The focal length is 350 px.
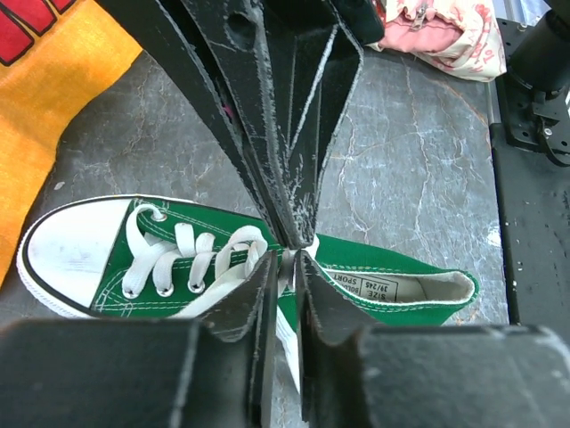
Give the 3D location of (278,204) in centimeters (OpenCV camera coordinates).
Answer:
(-0.4, -0.4, 12.4)

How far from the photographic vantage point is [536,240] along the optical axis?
29.3 cm

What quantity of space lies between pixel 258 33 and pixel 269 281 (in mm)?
69

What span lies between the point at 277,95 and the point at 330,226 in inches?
6.91

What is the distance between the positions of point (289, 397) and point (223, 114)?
181mm

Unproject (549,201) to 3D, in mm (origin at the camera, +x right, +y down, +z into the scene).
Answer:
(236, -12, 314)

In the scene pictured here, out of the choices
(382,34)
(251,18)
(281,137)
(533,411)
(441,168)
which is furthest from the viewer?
(441,168)

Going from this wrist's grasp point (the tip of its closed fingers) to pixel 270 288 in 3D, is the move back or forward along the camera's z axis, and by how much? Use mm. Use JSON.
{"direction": "back", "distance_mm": 48}

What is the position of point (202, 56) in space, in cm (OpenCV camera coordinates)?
(-2.5, -4.6, 10.0)

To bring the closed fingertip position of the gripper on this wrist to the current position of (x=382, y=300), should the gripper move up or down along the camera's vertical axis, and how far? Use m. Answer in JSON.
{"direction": "down", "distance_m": 0.038}

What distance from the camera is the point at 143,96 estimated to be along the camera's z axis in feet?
1.014

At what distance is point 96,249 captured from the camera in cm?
19.8

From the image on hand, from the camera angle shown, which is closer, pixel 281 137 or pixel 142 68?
pixel 281 137

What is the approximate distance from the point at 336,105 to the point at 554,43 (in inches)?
12.65

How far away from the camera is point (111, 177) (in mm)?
268

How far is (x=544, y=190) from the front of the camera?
32.0 cm

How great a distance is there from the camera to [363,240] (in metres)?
0.273

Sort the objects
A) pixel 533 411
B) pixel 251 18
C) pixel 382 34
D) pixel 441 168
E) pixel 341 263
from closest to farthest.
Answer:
pixel 533 411 < pixel 251 18 < pixel 382 34 < pixel 341 263 < pixel 441 168

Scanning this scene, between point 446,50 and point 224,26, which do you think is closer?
point 224,26

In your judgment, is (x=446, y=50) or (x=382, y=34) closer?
(x=382, y=34)

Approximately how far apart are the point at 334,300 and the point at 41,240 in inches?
7.35

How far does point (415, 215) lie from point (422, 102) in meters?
0.136

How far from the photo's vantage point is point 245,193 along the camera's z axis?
27.8 centimetres

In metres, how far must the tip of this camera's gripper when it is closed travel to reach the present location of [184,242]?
0.075

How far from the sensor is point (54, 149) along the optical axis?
23.9 centimetres

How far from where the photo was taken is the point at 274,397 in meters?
0.215

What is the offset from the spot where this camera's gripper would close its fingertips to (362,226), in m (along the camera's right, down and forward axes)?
(0.059, -0.010, 0.129)
